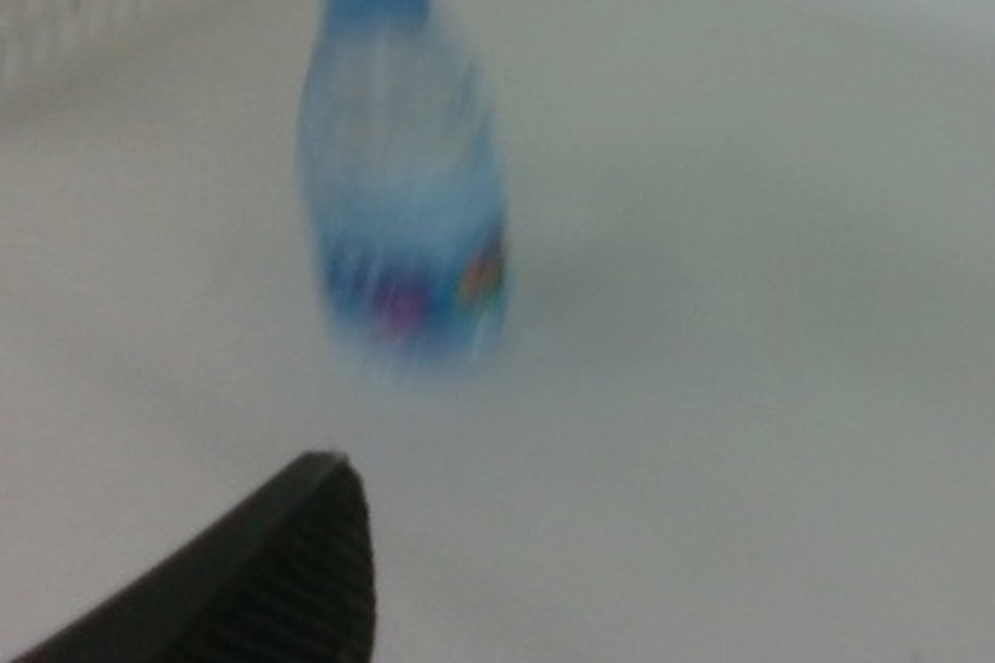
Question: If the gripper were to line up with the bottle located at 411,159, would it shift left or right?
Answer: left

Question: Say the depth of the bottle located at 411,159. Give it in cm.
Answer: 39.0

